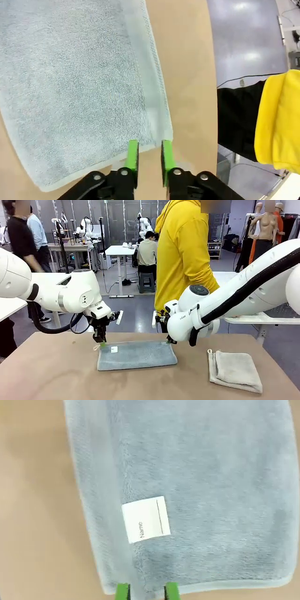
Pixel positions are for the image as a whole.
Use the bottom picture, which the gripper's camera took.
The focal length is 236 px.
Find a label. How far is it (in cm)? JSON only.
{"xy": [146, 519], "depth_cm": 18.8}
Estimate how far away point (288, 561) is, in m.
0.189
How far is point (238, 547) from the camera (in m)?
0.189
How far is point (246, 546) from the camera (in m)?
0.188
